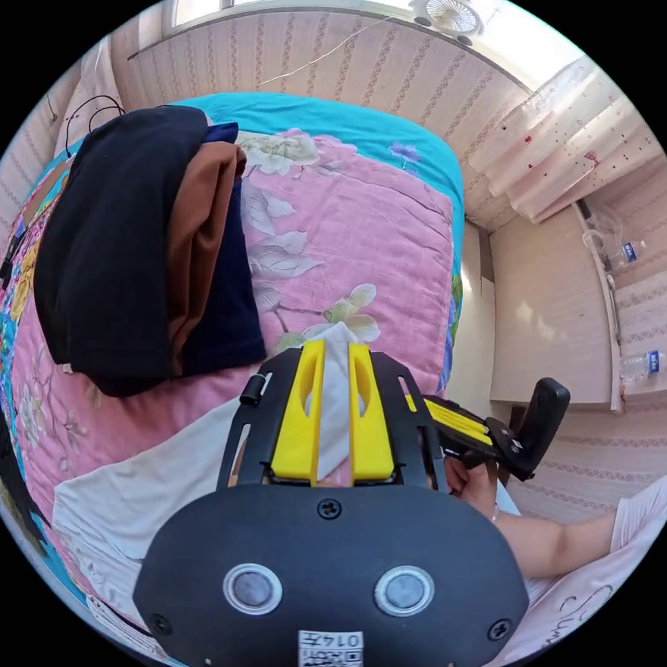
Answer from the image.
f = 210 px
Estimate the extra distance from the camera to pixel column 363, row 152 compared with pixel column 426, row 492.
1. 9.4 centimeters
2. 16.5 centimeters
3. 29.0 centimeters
3.
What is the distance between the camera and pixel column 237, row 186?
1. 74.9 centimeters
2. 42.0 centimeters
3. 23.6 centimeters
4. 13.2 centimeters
3.
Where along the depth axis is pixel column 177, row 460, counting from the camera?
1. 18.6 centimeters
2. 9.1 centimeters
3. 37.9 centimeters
1.
